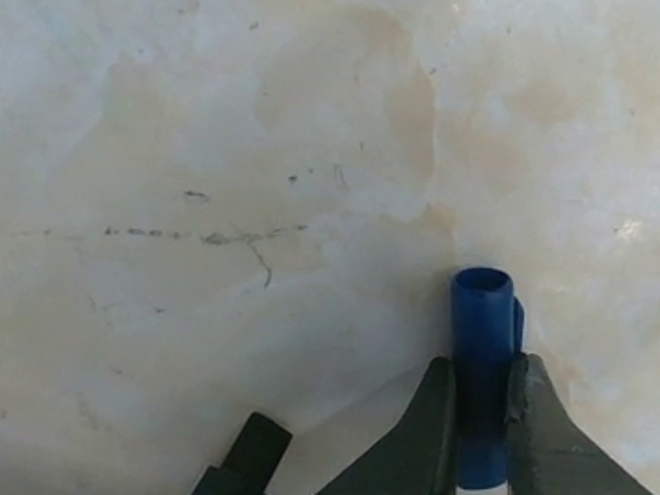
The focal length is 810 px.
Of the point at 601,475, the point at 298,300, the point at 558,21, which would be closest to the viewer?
the point at 601,475

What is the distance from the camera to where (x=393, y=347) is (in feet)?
0.488

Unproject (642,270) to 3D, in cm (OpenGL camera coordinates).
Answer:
(5.7, -0.4, -14.1)

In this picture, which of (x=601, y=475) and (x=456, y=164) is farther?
(x=456, y=164)

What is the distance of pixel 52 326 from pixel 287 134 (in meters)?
0.053

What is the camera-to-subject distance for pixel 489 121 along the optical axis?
0.132 m

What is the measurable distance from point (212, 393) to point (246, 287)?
0.075ft

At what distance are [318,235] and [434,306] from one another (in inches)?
0.96

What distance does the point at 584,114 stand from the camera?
0.130 meters

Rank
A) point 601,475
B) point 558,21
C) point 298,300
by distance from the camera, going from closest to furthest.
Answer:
point 601,475 → point 558,21 → point 298,300

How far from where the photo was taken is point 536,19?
0.125 m

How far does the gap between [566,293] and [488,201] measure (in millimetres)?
24

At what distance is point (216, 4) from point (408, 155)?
0.122 ft

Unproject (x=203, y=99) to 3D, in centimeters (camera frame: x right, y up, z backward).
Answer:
(-1.9, 2.3, -13.3)

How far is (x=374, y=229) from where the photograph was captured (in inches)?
5.51

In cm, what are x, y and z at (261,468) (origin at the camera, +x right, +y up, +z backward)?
(-1.2, -4.0, -14.8)

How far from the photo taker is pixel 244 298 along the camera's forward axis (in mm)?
146

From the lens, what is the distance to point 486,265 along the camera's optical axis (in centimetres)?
14.2

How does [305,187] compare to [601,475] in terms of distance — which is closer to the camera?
[601,475]

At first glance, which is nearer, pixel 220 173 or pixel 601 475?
pixel 601 475

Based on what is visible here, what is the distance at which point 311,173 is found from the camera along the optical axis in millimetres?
137

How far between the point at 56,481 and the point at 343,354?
0.060 m

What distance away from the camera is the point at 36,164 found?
138 mm
